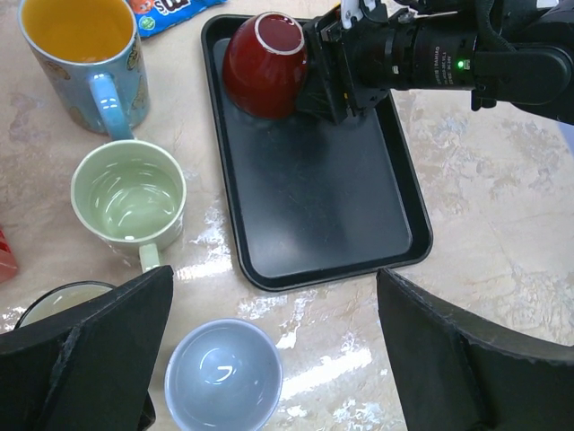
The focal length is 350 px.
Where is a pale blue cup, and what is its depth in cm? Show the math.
Position in the image: (104, 98)
Opposite edges: (47, 74), (141, 58)
Span in pixels = √((141 - 47)² + (74 - 58)²) = 95 px
True span ≈ 7.7 cm
Depth = focal length × true span / span in pixels = 350 × 7.7 / 95 = 28.4 cm
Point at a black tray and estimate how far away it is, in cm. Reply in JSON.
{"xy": [326, 199], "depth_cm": 42.5}
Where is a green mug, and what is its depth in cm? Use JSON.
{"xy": [128, 184], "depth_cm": 34.4}
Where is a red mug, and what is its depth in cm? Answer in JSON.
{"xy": [265, 54], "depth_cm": 36.3}
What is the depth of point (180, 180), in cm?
29.7
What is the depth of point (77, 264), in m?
0.33
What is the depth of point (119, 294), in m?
0.11
